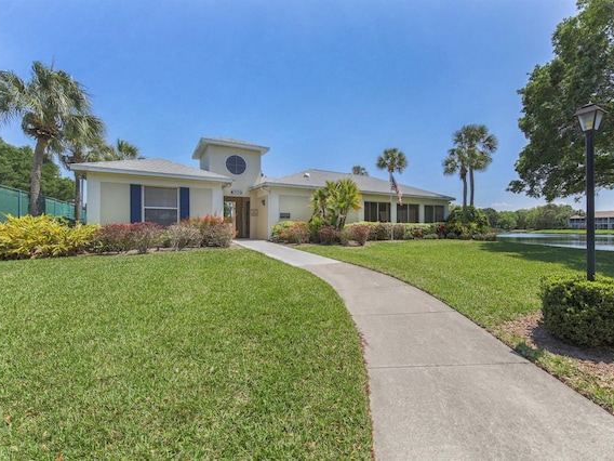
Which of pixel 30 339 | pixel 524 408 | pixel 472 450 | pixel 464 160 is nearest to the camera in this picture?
pixel 472 450

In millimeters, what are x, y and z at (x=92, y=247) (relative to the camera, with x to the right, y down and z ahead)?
(-7190, 560, 9632)

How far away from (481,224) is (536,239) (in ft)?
16.4

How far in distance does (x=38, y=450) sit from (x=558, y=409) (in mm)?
3874

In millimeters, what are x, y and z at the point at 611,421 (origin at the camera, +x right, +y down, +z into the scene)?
(2390, 1495, 2054)

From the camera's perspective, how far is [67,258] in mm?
8679

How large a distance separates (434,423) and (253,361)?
1752 millimetres

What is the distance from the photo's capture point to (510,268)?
321 inches

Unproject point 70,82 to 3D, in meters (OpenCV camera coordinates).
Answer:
(-10.13, -6.36, 12.36)

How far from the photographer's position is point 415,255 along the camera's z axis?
10534 millimetres

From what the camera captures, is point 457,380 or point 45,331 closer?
point 457,380

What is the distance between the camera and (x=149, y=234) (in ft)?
32.4

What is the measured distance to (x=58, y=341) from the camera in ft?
11.1

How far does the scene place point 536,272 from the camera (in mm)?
7610

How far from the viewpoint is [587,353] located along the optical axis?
313cm

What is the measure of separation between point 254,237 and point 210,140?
20.6 ft

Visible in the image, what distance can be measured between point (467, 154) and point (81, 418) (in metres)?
25.7

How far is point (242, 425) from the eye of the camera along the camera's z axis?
6.82ft

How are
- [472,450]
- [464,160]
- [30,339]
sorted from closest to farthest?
[472,450]
[30,339]
[464,160]

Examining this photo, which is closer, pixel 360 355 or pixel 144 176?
pixel 360 355

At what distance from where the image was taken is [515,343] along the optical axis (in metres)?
3.37

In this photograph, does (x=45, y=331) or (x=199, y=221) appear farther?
(x=199, y=221)

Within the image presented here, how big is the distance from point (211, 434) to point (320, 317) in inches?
89.7
